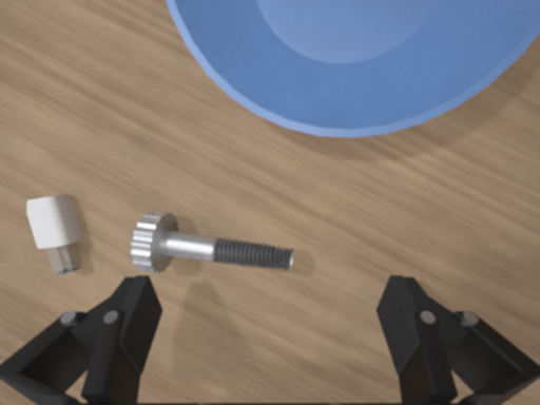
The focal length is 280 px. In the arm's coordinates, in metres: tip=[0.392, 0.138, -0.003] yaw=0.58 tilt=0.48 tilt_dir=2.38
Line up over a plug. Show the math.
Plug: pixel (56, 231)
Where the gripper would land: (274, 273)
Offset right in the image ≈ -0.107 m
Offset up in the image ≈ 0.023 m
Image right, in the arm's axes = (cos(yaw), sin(yaw)) = (cos(0.58), sin(0.58)) = (0.836, 0.548)
Image up, in the arm's axes = (-sin(yaw), cos(yaw)) = (-0.548, 0.836)
Move = offset right · image right + offset up · image up = -0.107 · (0.836, 0.548) + 0.023 · (-0.548, 0.836) = (-0.102, -0.039) m
Goal = tip + move = (0.392, 0.138) + (-0.102, -0.039) = (0.290, 0.099) m
Distance to move = √((-0.102)² + (-0.039)²) = 0.109 m
Lined up already (within 0.02 m)? 0.109 ≥ 0.02, so no
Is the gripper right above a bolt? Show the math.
Bolt: pixel (208, 248)
Where the gripper would land: (274, 273)
Offset right in the image ≈ -0.028 m
Offset up in the image ≈ 0.019 m
Image right, in the arm's axes = (cos(yaw), sin(yaw)) = (cos(0.58), sin(0.58)) = (0.836, 0.548)
Image up, in the arm's axes = (-sin(yaw), cos(yaw)) = (-0.548, 0.836)
Move = offset right · image right + offset up · image up = -0.028 · (0.836, 0.548) + 0.019 · (-0.548, 0.836) = (-0.034, 0.001) m
Goal = tip + move = (0.392, 0.138) + (-0.034, 0.001) = (0.358, 0.139) m
Distance to move = √((-0.034)² + 0.001²) = 0.034 m
Lined up (within 0.02 m)? 0.034 ≥ 0.02, so no
